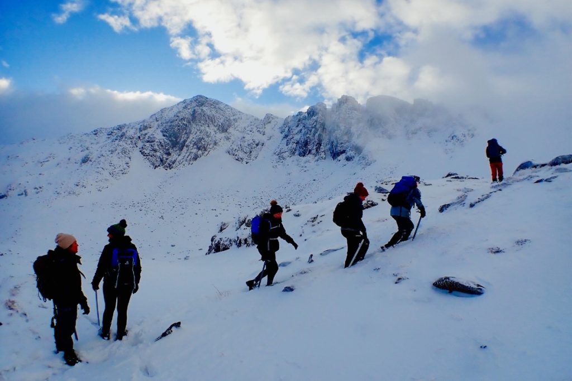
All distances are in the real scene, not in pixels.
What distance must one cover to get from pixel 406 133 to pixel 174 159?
134 ft

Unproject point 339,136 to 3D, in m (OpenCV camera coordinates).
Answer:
(8.87, -8.92, 47.69)

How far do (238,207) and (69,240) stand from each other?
108 ft

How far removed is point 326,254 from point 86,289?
8.08 metres

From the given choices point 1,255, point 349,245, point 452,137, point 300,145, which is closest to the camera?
point 349,245

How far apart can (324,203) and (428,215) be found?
28.3 feet

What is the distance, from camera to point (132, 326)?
265 inches

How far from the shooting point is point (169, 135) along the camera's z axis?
5653 cm

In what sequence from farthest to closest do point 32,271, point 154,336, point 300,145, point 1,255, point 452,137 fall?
point 300,145, point 452,137, point 1,255, point 32,271, point 154,336

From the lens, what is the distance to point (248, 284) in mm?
8039

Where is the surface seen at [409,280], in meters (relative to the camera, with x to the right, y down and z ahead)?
(2.36, 1.72, 5.53)

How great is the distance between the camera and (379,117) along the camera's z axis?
48.3m

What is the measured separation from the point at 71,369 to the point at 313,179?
3918 centimetres

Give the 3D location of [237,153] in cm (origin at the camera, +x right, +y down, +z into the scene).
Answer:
(-939, -708, 5566)

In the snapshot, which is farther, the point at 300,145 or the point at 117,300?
the point at 300,145

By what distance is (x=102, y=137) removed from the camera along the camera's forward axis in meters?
60.8

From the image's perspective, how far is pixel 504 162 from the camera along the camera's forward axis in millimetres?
29969

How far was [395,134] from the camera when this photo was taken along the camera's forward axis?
4553 centimetres

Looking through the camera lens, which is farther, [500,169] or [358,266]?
[500,169]

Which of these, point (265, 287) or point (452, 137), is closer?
point (265, 287)

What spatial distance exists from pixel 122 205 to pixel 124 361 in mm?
39688

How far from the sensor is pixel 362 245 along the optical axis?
7.42 metres

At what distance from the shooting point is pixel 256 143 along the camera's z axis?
57812mm
